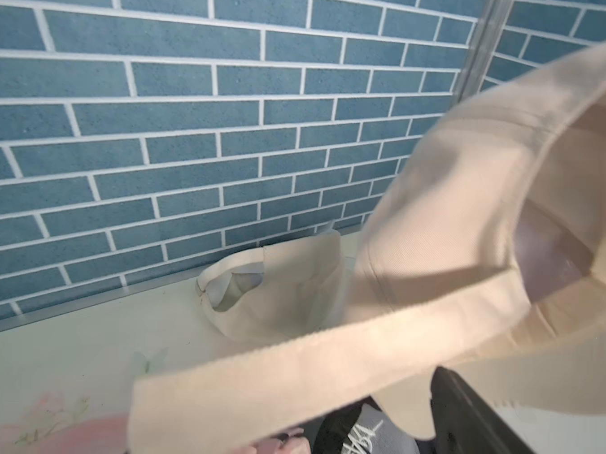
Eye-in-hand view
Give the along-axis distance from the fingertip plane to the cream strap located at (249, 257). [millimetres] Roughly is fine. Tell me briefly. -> Approximately 217 mm.
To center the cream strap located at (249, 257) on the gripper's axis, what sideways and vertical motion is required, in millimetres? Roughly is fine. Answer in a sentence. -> The in-plane displacement from the gripper axis to the cream strap located at (249, 257) amounts to 85 mm left and 116 mm down.
